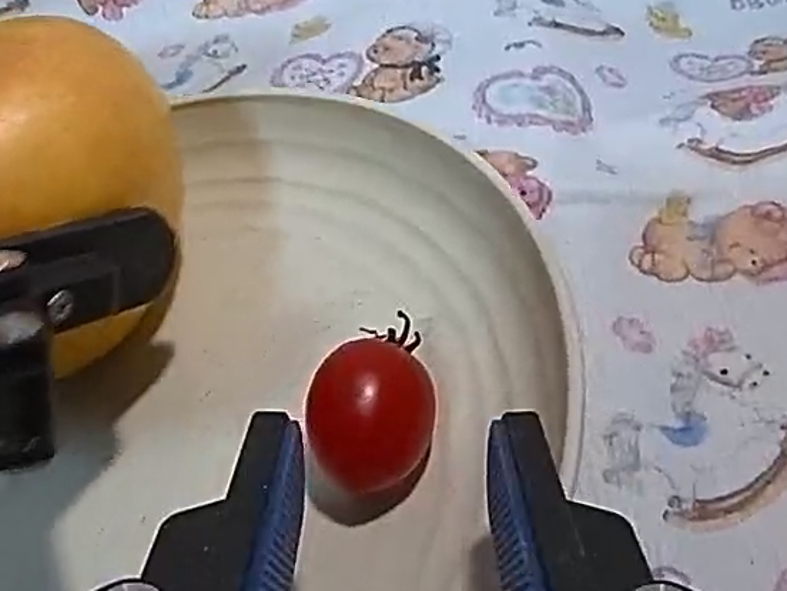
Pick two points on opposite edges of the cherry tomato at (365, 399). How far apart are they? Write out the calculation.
Real size ~ 2.7 cm
Endpoints: (348, 342), (393, 491)
Size in pixels = sqrt((393 - 348)**2 + (491 - 342)**2) = 156 px
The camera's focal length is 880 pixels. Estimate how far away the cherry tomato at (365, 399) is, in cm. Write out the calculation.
Depth = focal length * real size / size in pixels = 880 * 2.7 / 156 = 15.2 cm
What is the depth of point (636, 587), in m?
0.082
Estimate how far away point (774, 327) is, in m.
0.176
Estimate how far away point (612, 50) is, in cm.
27.4
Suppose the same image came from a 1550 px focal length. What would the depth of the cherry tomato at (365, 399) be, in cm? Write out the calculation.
Depth = focal length * real size / size in pixels = 1550 * 2.7 / 156 = 26.8 cm
